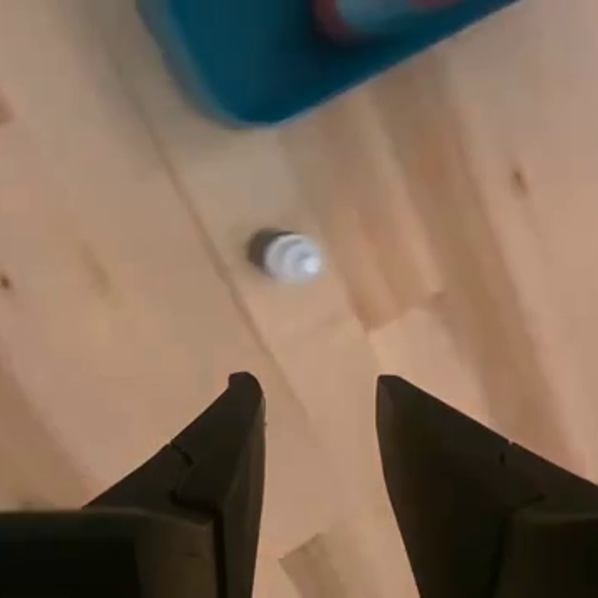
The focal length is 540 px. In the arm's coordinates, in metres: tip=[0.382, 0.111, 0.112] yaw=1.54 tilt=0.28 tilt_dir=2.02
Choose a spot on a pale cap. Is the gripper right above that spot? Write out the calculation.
Pale cap: pixel (288, 258)
Going straight down, the gripper lands at: (220, 280)
Offset right in the picture: about 0.018 m
Offset up in the picture: about 0.015 m
Picture right, in the arm's axes = (cos(yaw), sin(yaw)) = (cos(1.54), sin(1.54)) = (0.031, 1.000)
Picture up, in the arm's axes = (-sin(yaw), cos(yaw)) = (-1.000, 0.031)
Move = offset right * picture right + offset up * picture up = 0.018 * (0.031, 1.000) + 0.015 * (-1.000, 0.031) = (-0.014, 0.018) m
Target = tip + move = (0.382, 0.111) + (-0.014, 0.018) = (0.368, 0.129) m
Length of the move = sqrt((-0.014)^2 + 0.018^2) = 0.023 m
Lined up (within 0.02 m)? 0.023 >= 0.02, so no
